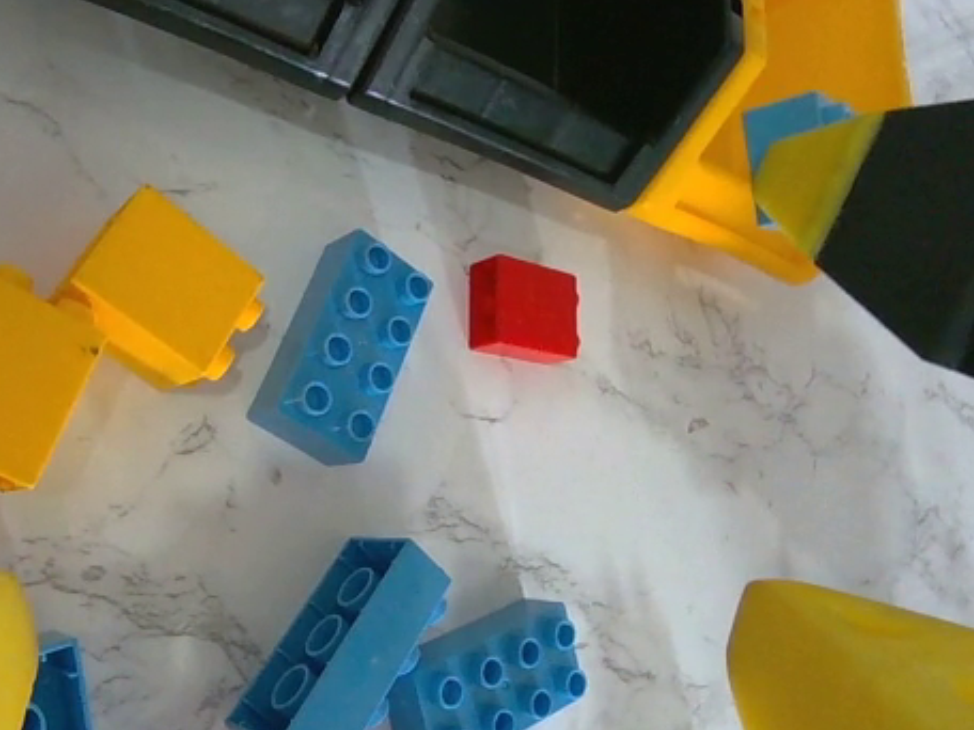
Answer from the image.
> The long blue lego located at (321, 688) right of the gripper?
no
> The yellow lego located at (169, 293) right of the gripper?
no
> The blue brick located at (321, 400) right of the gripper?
no
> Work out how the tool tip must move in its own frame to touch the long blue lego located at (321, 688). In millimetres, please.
It's 15 mm left, 100 mm down and 71 mm forward in the gripper's frame.
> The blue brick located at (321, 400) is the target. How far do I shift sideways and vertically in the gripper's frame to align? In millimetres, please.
The sideways and vertical offset from the gripper's axis to the blue brick located at (321, 400) is 18 mm left and 51 mm down.
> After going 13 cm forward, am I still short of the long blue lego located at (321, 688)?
no
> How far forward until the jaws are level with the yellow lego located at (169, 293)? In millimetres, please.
Around 114 mm forward.
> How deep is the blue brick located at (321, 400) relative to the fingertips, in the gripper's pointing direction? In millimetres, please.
That'd be 127 mm.
